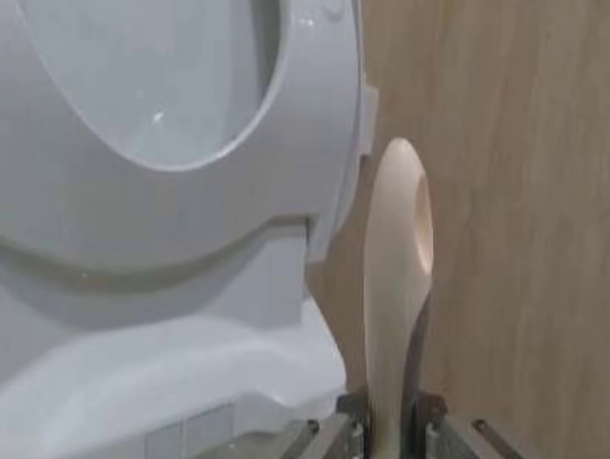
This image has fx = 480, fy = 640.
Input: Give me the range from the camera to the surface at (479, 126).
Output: Estimated at 66.6 centimetres.
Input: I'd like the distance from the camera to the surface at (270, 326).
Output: About 49.5 centimetres from the camera.
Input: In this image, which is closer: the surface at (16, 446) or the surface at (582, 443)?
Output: Closer: the surface at (16, 446)
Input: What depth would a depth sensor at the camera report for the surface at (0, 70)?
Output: That's 28.0 centimetres.
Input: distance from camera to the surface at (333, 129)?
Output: 46.2 centimetres or so.
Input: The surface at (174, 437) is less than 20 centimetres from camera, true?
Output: no
